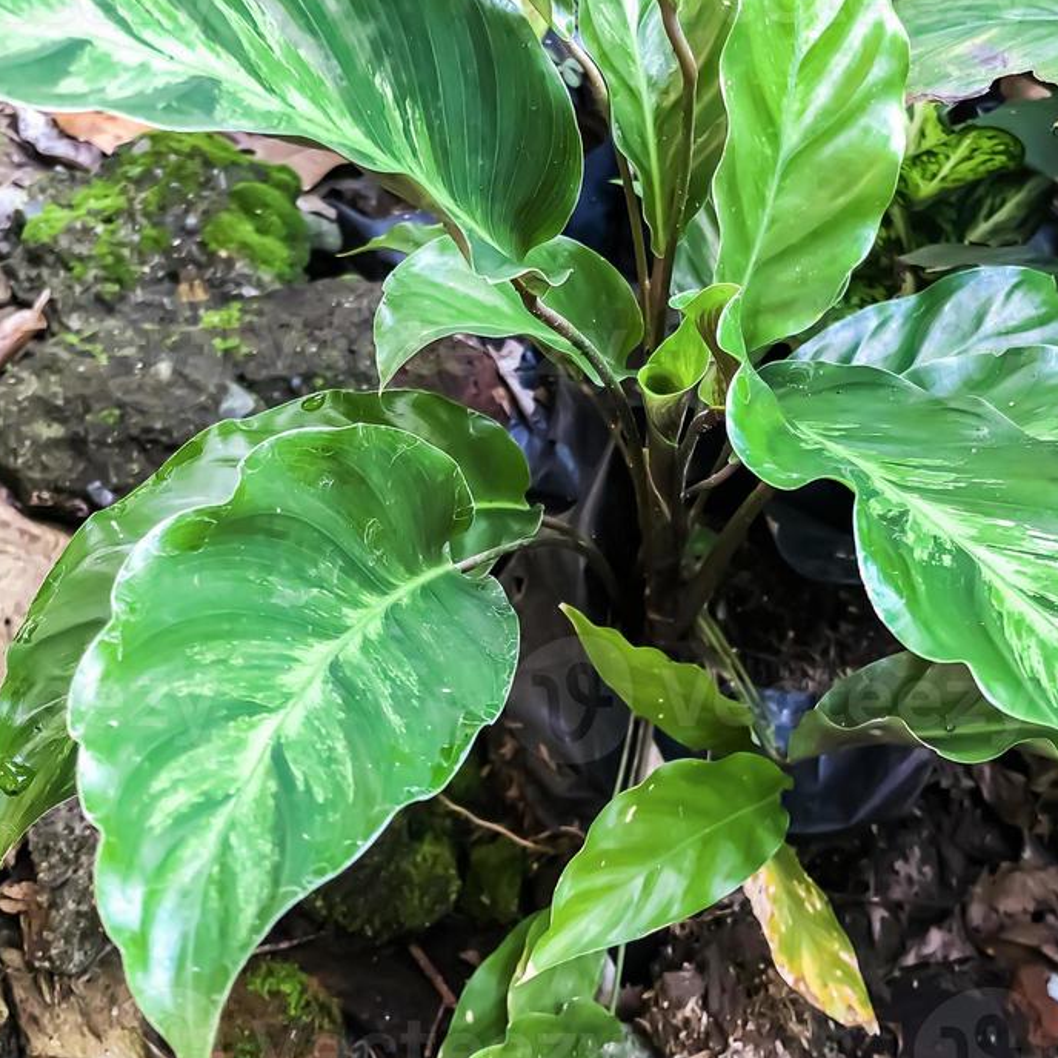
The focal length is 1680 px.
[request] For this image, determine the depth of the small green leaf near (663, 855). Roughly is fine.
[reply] 54 cm
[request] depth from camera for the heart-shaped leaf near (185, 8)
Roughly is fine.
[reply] 47 cm
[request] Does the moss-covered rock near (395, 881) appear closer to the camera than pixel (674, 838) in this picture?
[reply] no
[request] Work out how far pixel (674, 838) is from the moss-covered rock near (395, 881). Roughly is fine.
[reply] 17 cm
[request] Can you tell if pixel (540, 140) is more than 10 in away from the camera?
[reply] yes
